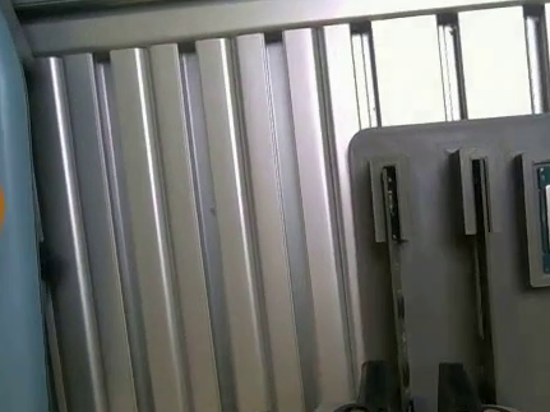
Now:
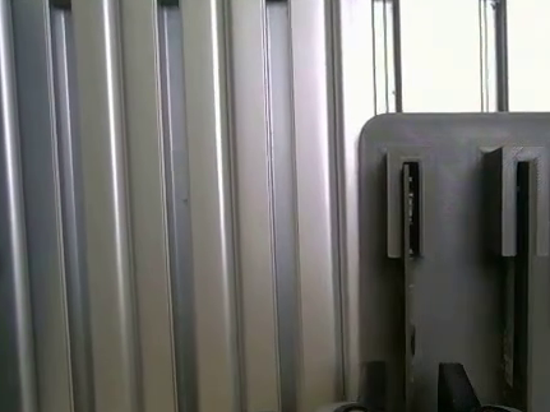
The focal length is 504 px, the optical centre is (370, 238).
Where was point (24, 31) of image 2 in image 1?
[74, 84]
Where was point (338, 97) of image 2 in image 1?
[329, 118]
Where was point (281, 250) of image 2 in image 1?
[292, 245]
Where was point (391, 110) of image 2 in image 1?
[373, 124]
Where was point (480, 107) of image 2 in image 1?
[444, 116]
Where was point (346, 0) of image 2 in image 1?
[330, 39]
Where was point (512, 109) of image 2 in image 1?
[469, 116]
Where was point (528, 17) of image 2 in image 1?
[478, 41]
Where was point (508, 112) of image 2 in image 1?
[466, 119]
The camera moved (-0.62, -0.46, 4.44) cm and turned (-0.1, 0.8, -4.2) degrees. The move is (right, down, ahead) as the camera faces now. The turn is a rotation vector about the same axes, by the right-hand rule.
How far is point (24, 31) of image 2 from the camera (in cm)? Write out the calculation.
Same point in image 1: (74, 84)
Lens distortion: small
Corrected for the turn = (74, 84) rotated by (0.1, -0.8, 4.2) degrees = (77, 60)
Parallax in x = 77 - 24 = 53 px
Pixels from centre = 77 - 370 = -293 px
Depth = (focal length * move right - pixels from centre * move ahead) / parallax = (504 * (-0.62) - (-293) * 4.44) / 53 = (-312.48 - (-1300.92)) / 53 = 988.44 / 53 = 18.6 cm
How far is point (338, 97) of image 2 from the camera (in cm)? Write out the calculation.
Same point in image 1: (329, 118)
Lens distortion: small
Corrected for the turn = (329, 118) rotated by (0.1, -0.8, 4.2) degrees = (331, 114)
Parallax in y = 114 - 97 = 17 px
Pixels from centre = 114 - 238 = -124 px
Depth = (focal length * move down - pixels from centre * move ahead) / parallax = (504 * (-0.46) - (-124) * 4.44) / 17 = (-231.84 - (-550.56)) / 17 = 318.72 / 17 = 18.7 cm
